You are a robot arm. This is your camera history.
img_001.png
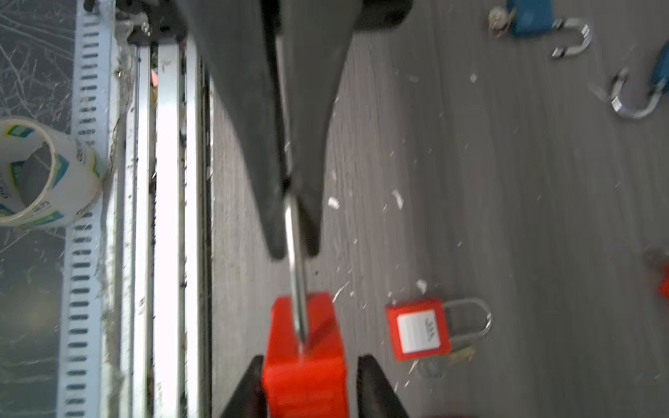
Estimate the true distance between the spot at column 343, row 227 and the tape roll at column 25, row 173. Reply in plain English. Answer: approx 0.312m
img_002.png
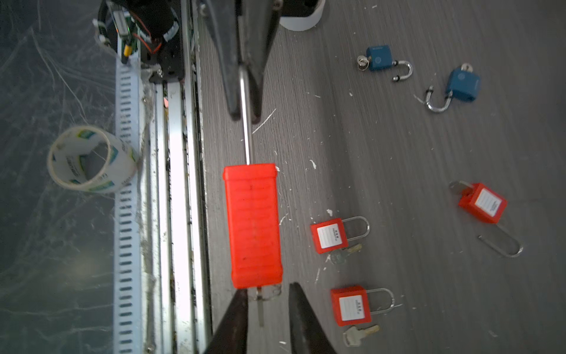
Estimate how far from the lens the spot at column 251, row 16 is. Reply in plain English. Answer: Depth: 0.076m.
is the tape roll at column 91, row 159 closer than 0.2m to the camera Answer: No
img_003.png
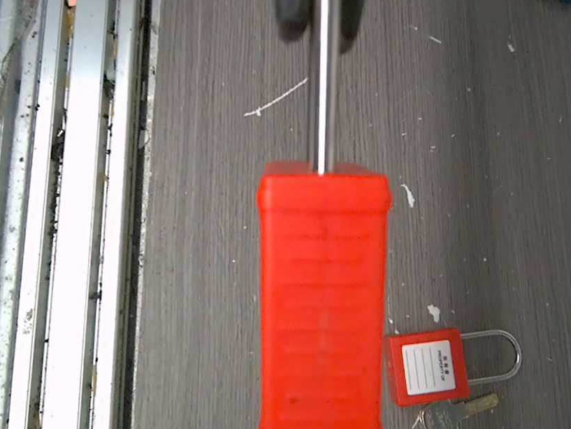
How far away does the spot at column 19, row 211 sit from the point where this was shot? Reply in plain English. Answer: Around 0.309m.
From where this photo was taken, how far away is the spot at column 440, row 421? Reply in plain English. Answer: Close to 0.291m.
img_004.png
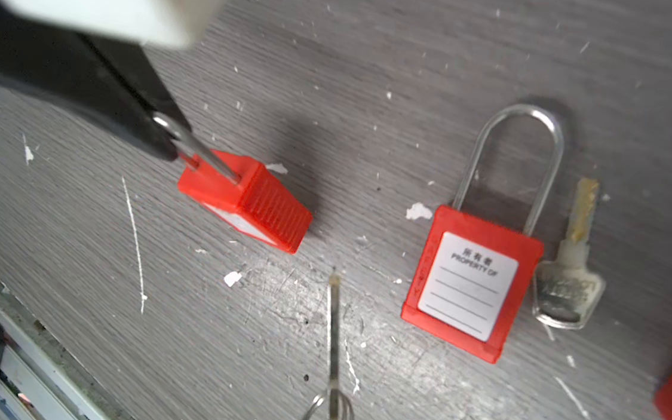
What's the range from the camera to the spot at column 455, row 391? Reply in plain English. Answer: Maybe 0.169m.
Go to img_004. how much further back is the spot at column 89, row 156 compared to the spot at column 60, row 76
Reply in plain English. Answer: Estimated 0.160m.
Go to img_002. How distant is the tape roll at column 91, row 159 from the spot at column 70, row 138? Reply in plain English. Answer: Looks like 0.044m.
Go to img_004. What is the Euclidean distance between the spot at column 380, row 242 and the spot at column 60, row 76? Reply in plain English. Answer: It comes to 0.127m.
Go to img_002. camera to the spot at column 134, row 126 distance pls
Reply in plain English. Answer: Roughly 0.328m.
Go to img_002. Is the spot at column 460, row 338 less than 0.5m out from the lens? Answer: Yes
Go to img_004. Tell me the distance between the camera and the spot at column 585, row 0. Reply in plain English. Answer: The depth is 0.146m.
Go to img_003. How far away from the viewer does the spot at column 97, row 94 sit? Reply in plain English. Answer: That's 0.328m.
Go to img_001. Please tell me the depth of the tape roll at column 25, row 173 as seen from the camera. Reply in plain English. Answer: The tape roll at column 25, row 173 sits about 0.283m away.
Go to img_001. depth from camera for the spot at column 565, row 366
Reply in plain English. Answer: Depth: 0.283m.
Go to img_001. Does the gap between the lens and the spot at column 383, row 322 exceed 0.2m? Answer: Yes
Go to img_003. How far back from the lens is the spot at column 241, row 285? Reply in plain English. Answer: 0.308m or so.
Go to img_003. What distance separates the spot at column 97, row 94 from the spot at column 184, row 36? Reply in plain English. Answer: They're about 0.071m apart.
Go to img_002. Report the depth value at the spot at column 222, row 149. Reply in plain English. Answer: Its depth is about 0.327m.
